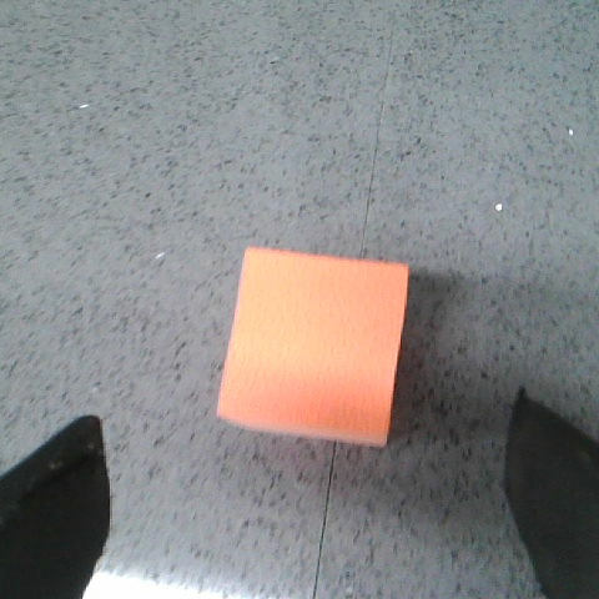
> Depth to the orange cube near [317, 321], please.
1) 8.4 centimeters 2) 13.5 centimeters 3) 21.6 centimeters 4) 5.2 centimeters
3) 21.6 centimeters
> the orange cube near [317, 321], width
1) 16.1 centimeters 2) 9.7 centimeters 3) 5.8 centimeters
3) 5.8 centimeters
